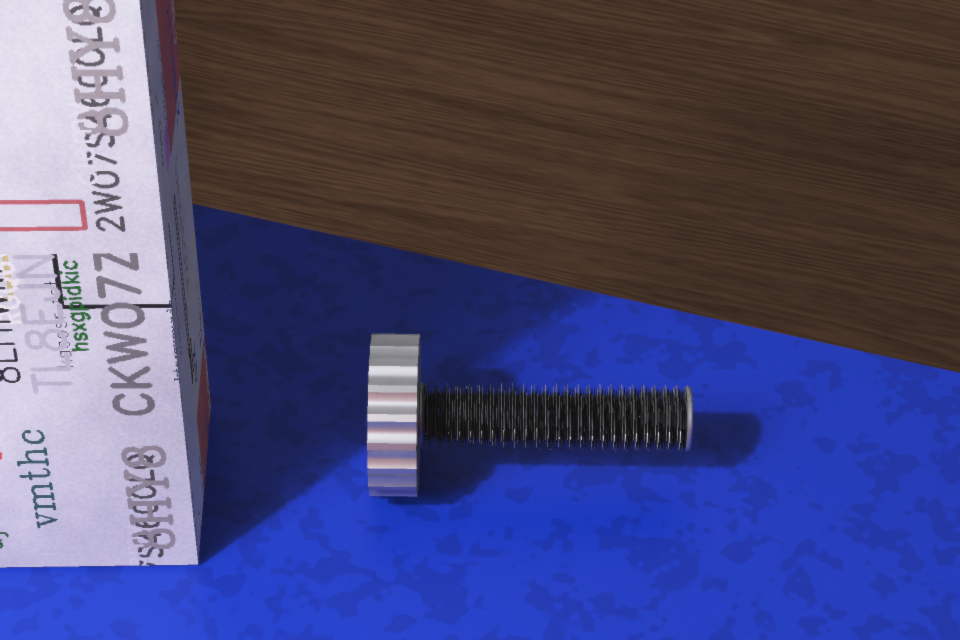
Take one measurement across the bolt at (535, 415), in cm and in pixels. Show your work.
Physical size ≈ 7.6 cm
Edge pixels: (367, 415), (692, 415)
Apparent size = 692 - 367 = 325 px
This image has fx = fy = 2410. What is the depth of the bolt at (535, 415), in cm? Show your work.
Depth = focal length × physical size / apparent size = 2410 × 7.6 / 325 = 56.4 cm
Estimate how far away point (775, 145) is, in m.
2.01
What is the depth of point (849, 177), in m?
1.98
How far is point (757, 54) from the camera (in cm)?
210.5
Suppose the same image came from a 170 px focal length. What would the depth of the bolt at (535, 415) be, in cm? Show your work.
Depth = focal length × physical size / apparent size = 170 × 7.6 / 325 = 4.0 cm
